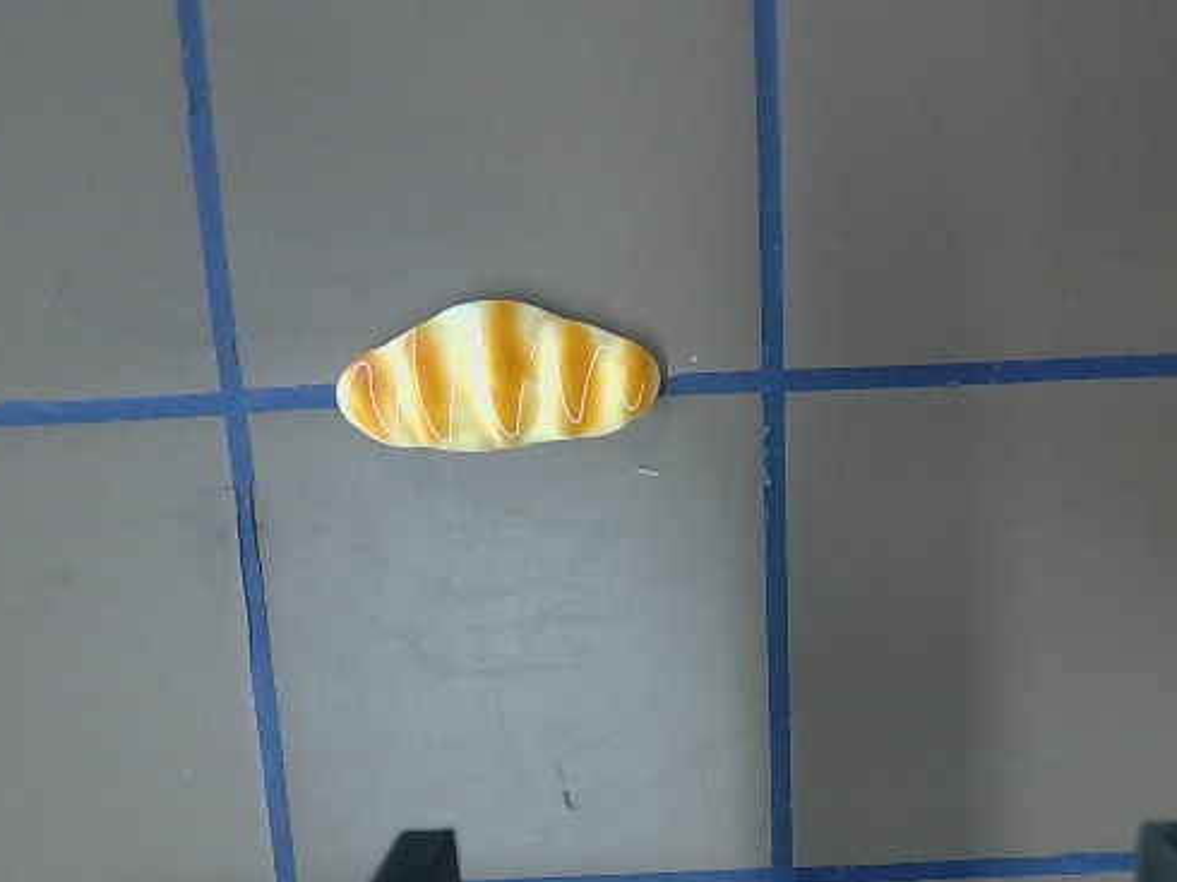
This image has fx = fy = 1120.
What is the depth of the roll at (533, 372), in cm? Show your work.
Real span: about 13.5 cm
Edges: (338, 388), (656, 362)
Span in the image = sqrt((656 - 338)^2 + (388 - 362)^2) = 319 px
Distance from the camera = focal length * real span / span in the image = 1120 * 13.5 / 319 = 47.4 cm
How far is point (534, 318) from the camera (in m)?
0.47
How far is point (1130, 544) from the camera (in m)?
0.52
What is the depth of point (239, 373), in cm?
49.8
